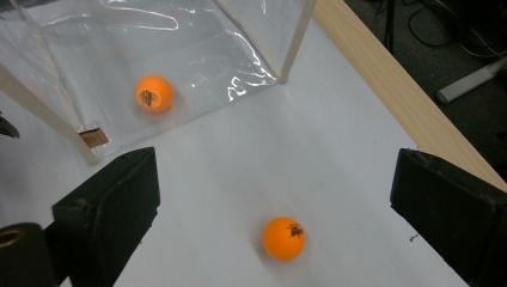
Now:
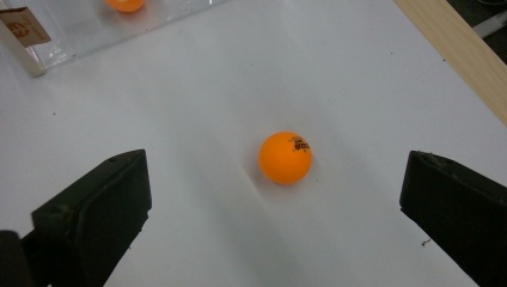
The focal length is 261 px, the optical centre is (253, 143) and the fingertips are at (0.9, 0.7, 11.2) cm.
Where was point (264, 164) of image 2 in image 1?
[267, 244]
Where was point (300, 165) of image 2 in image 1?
[295, 249]
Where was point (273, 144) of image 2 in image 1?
[274, 228]
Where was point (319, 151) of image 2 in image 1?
[312, 230]
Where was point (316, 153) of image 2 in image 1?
[309, 233]
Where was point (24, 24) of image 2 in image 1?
[94, 136]
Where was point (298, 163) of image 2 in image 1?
[293, 247]
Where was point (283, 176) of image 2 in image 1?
[282, 256]
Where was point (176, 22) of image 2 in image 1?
[201, 117]
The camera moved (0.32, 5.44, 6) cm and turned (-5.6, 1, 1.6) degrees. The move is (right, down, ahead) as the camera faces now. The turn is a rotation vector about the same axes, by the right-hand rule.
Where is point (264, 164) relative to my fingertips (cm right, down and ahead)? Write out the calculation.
Match in image 1: (267, 244)
Lens distortion: small
Corrected for the turn = (267, 244) rotated by (5.6, -1, -1.6) degrees = (264, 215)
Shift in y = 215 - 164 = 51 px
Pixels from centre = 215 - 143 = 72 px
Depth = (focal length * move down - pixels from centre * move ahead) / shift = (261 * 5.44 - 72 * 6) / 51 = (1419.84 - 432) / 51 = 987.84 / 51 = 19.4 cm
Right of the camera = (x - centre x) * depth / focal length = (264 - 253) * 19.4 / 261 = 0.8 cm
Down from the camera = (y - centre y) * depth / focal length = (164 - 143) * 19.4 / 261 = 1.6 cm
Offset = (right, down, depth) - fingertips = (0.8, 1.6, 19.4) - (0.9, 0.7, 11.2) = (-0.1, 0.9, 8.2) cm
Between the fingers? no
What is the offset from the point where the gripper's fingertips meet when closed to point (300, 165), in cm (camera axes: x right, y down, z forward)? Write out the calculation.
Match in image 1: (295, 249)
Lens distortion: small
Corrected for the turn = (295, 249) rotated by (5.6, -1, -1.6) degrees = (291, 219)
Shift in y = 219 - 165 = 54 px
Pixels from centre = 219 - 143 = 76 px
Depth = (focal length * move down - pixels from centre * move ahead) / shift = (261 * 5.44 - 76 * 6) / 54 = (1419.84 - 456) / 54 = 963.84 / 54 = 17.8 cm
Right of the camera = (x - centre x) * depth / focal length = (300 - 253) * 17.8 / 261 = 3.2 cm
Down from the camera = (y - centre y) * depth / focal length = (165 - 143) * 17.8 / 261 = 1.5 cm
Offset = (right, down, depth) - fingertips = (3.2, 1.5, 17.8) - (0.9, 0.7, 11.2) = (2.3, 0.8, 6.6) cm
Between the fingers? no
